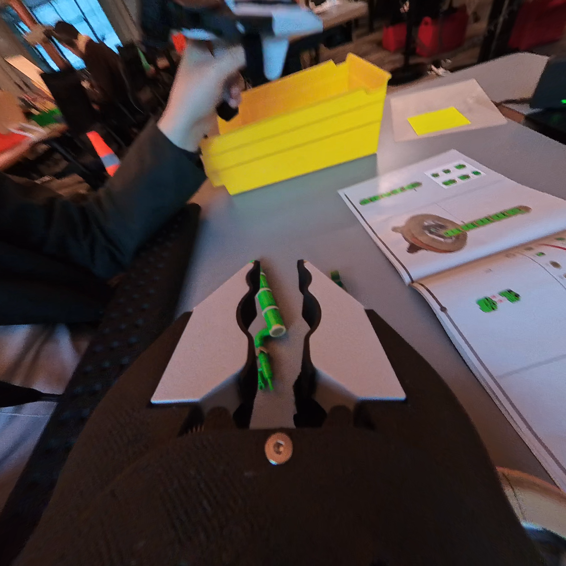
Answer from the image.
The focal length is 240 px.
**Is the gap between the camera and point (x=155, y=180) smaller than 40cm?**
Yes

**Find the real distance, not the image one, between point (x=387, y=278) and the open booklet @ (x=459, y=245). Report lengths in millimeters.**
78mm

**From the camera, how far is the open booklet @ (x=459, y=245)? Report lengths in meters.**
I'd estimate 0.238m.

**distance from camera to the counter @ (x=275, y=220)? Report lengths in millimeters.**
That's 354mm.

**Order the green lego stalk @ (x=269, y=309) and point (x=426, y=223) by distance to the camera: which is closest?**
The green lego stalk @ (x=269, y=309) is nearer the lens.

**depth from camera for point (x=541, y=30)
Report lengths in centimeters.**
Somewhere near 207.3cm.

